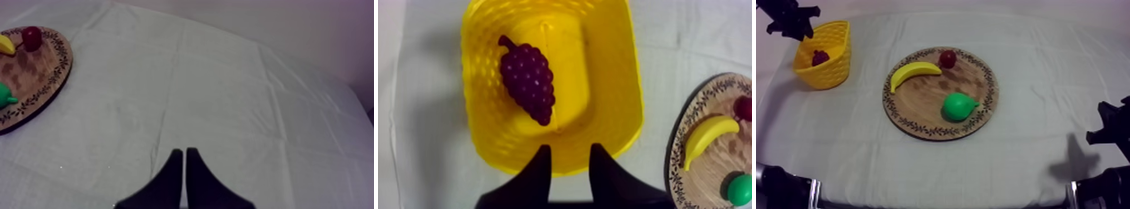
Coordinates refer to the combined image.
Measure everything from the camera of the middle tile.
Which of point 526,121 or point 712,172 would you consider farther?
point 712,172

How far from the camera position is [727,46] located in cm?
33.9

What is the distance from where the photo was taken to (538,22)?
0.32 meters

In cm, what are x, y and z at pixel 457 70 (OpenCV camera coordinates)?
(-18.1, -5.9, 32.6)

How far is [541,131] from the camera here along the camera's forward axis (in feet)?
1.08

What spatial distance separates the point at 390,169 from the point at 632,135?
0.47 m

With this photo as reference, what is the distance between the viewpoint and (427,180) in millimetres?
335

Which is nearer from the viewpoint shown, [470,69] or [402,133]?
[470,69]

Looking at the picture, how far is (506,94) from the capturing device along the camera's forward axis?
1.013 feet

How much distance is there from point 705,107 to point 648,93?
0.398 ft

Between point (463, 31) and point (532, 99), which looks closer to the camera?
point (463, 31)

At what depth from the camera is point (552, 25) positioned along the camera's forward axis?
32.4 cm

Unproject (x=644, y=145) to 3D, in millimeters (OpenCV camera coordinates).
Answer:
(136, 68, 345)

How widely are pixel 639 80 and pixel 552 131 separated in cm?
16.1

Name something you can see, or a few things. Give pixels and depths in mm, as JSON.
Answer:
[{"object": "yellow basket", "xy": [631, 83], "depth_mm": 236}]

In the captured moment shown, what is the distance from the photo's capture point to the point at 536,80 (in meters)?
0.28

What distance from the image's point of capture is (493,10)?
0.25 meters

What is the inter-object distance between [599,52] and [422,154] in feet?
1.19
